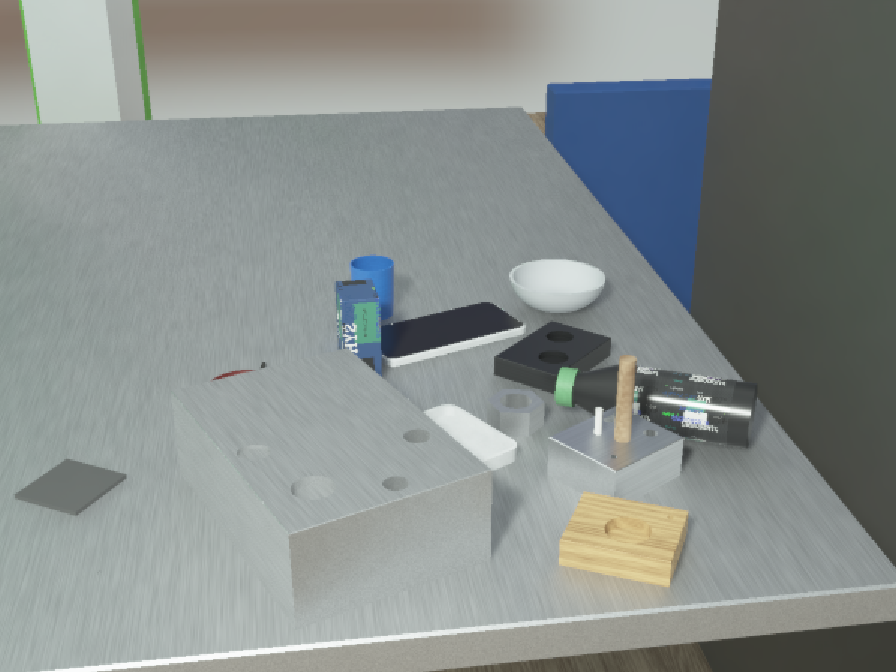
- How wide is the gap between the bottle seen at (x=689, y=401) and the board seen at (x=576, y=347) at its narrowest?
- 20 millimetres
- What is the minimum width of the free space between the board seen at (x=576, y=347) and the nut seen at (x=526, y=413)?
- 38 millimetres
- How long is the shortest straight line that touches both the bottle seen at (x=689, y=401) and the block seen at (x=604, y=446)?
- 5 millimetres
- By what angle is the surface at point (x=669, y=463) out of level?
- 90°
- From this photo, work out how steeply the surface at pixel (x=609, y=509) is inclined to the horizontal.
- 0°
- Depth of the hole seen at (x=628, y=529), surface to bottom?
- 9 millimetres
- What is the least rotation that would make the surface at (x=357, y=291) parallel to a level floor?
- 0°
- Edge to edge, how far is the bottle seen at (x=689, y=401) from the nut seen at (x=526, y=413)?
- 10 millimetres
